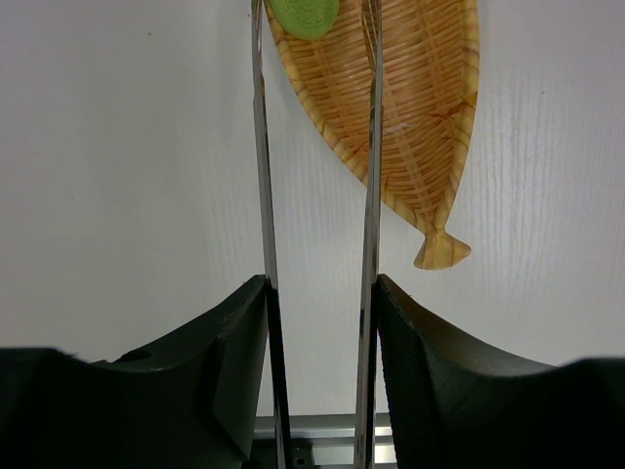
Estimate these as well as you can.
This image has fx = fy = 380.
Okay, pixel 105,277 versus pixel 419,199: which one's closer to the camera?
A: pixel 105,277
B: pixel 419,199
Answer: B
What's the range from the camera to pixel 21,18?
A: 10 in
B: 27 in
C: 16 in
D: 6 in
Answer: A
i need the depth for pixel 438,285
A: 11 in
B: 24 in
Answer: A
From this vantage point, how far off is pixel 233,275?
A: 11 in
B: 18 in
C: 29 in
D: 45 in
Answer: A
